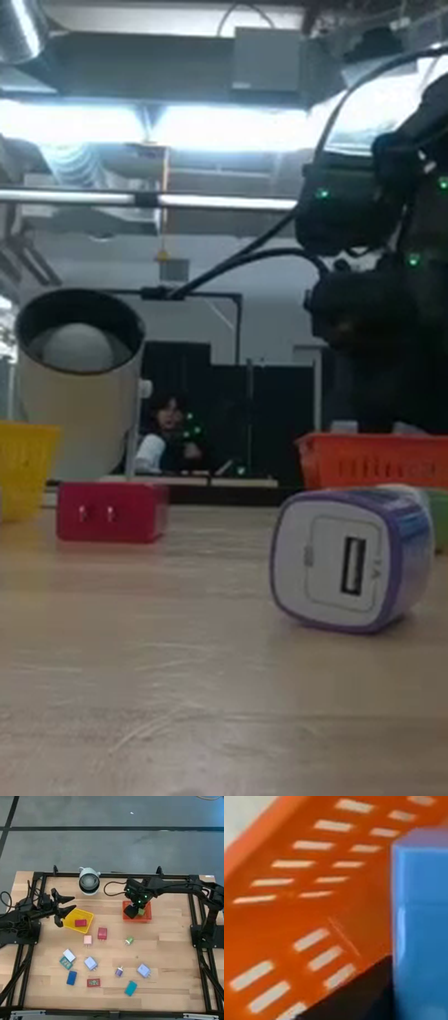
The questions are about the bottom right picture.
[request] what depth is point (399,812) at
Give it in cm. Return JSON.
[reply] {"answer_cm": 12.4}
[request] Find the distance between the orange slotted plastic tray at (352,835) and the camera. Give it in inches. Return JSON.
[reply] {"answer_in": 4.8}
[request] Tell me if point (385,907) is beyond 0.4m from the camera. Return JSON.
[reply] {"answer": false}
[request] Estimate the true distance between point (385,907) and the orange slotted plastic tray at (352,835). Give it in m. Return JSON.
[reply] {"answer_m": 0.037}
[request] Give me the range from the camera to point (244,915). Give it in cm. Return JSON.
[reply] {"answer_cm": 13.0}
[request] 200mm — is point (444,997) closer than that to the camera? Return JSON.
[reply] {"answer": true}
